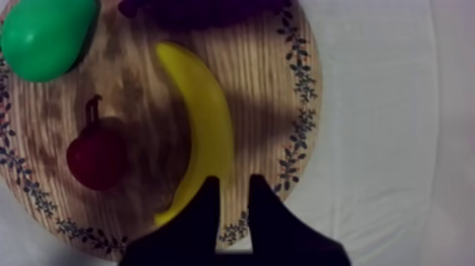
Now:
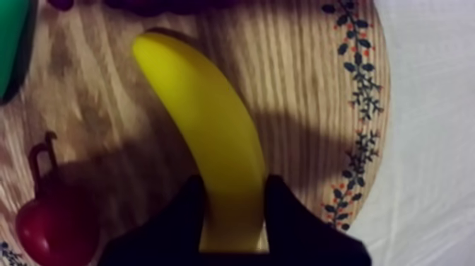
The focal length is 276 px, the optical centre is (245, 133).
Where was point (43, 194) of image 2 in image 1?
[93, 130]
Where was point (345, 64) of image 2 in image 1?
[290, 65]
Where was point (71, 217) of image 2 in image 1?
[113, 143]
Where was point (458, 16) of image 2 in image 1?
[383, 37]
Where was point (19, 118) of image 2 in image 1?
[75, 84]
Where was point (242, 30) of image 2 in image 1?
[228, 42]
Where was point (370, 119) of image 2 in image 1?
[308, 102]
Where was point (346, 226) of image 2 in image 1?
[296, 178]
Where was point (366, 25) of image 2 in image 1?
[305, 42]
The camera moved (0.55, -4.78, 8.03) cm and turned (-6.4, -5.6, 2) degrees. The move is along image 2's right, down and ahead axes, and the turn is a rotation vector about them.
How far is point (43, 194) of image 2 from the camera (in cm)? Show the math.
Match in image 1: (93, 130)
Lens distortion: too large to triangulate
Estimated depth: about 10.3 cm
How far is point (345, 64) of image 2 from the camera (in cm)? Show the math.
Match in image 1: (290, 65)
Lens distortion: too large to triangulate
Estimated depth: about 13.4 cm
